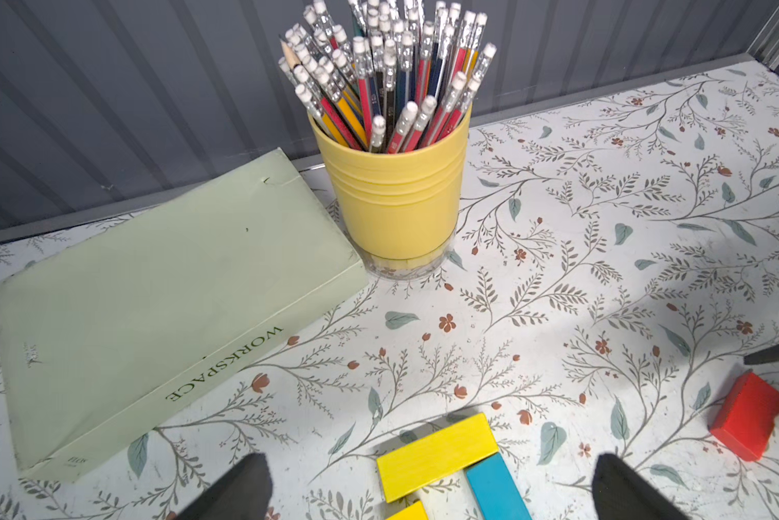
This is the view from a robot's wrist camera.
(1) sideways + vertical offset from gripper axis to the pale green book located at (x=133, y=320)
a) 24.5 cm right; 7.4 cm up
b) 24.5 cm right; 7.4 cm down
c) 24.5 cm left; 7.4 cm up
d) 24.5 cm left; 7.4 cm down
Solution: d
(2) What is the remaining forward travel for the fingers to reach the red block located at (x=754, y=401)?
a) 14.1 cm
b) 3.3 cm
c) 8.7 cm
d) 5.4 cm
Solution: a
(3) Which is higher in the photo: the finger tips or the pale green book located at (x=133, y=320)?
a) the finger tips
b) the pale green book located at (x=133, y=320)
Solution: b
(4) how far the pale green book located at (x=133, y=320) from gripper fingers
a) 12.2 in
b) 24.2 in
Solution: a
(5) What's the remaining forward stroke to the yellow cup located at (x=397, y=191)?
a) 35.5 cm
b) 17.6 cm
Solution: b
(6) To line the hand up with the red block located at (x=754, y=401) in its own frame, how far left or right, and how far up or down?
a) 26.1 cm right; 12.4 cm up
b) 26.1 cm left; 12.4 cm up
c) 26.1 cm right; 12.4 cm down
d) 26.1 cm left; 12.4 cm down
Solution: c
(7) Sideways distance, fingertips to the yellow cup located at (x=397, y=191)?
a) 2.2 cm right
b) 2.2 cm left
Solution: b
